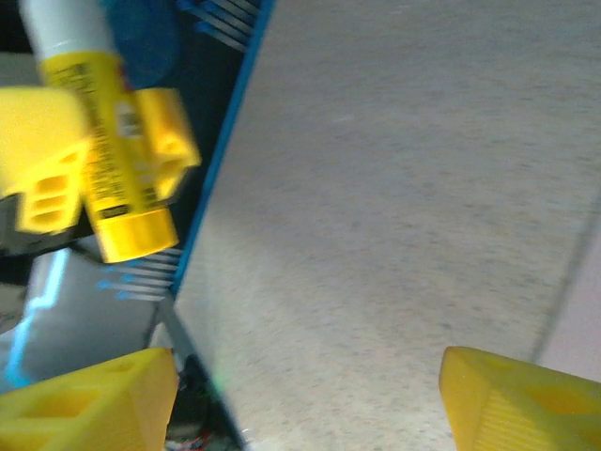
How far sideways must you move the gripper to be aligned with the stick at column 104, row 160? -> left 6.9 cm
How much farther forward along the tool axis is the stick at column 104, row 160 than the fingertips? -> 5.4 cm
quick one: wrist camera frame, up or down for the fingers to point at the stick at column 104, row 160 -> up
